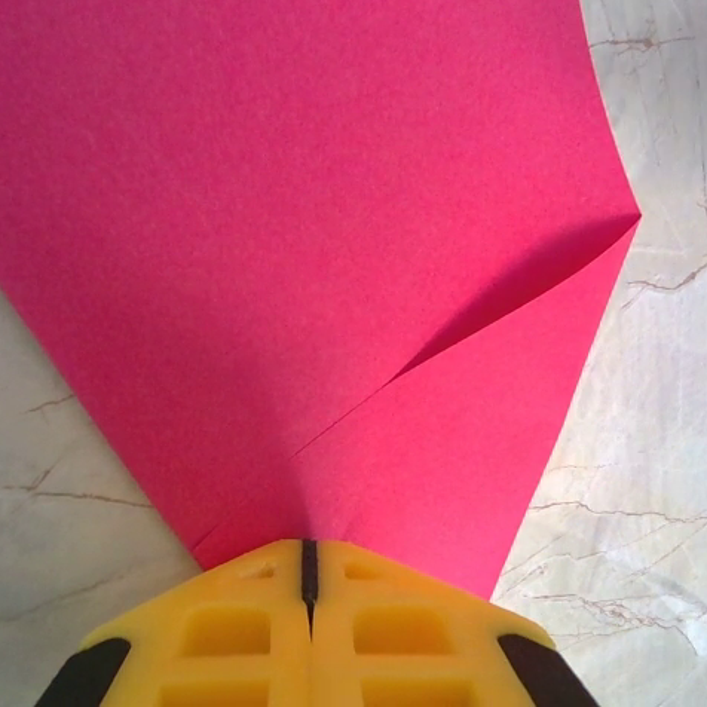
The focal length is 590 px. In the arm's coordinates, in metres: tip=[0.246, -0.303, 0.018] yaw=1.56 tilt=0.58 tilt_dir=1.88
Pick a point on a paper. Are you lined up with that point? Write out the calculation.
Paper: pixel (306, 238)
Spot straight below the gripper: (304, 566)
Error right in the image ≈ 0.000 m
Error up in the image ≈ 0.053 m
Image right, in the arm's axes = (cos(yaw), sin(yaw)) = (cos(1.56), sin(1.56)) = (0.011, 1.000)
Image up, in the arm's axes = (-sin(yaw), cos(yaw)) = (-1.000, 0.011)
Move = error right × image right + error up × image up = 0.000 × (0.011, 1.000) + 0.053 × (-1.000, 0.011) = (-0.053, 0.001) m
Target = tip + move = (0.246, -0.303) + (-0.053, 0.001) = (0.193, -0.302) m
Distance to move = √((-0.053)² + 0.001²) = 0.053 m
Lined up (within 0.02 m)? 0.053 ≥ 0.02, so no
